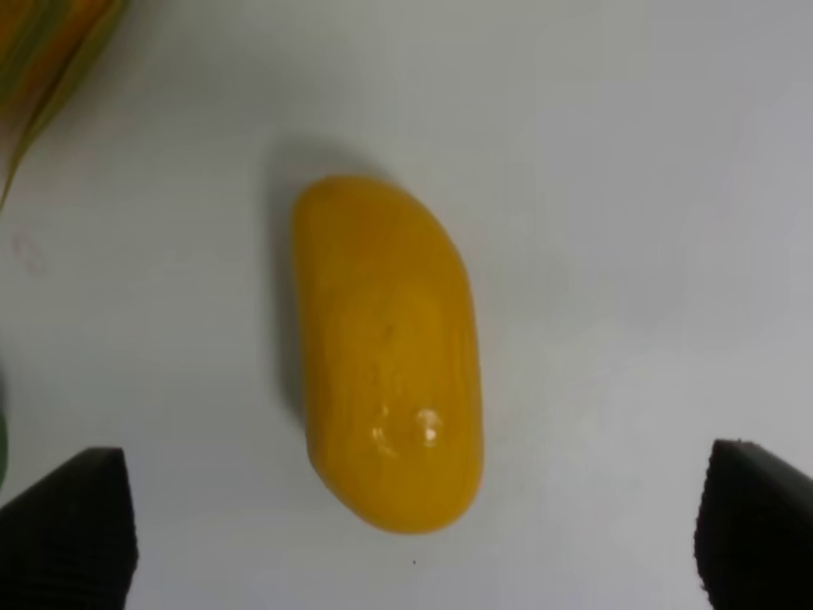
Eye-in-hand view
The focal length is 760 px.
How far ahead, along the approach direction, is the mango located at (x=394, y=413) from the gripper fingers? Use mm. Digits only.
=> 106
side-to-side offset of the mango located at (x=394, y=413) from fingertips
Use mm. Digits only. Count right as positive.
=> -7
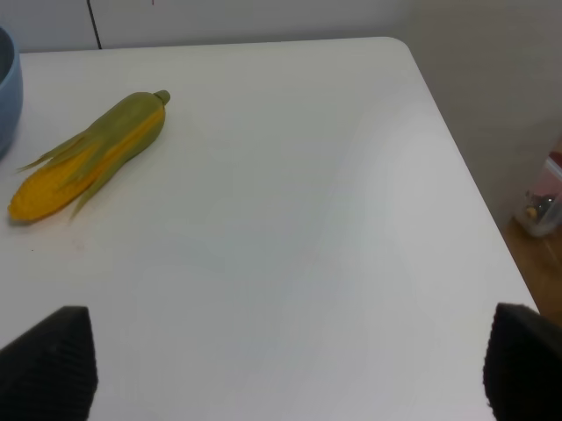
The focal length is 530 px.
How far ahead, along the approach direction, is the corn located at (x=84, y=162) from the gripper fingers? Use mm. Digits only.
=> 366
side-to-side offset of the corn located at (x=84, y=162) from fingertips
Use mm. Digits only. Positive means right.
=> -180
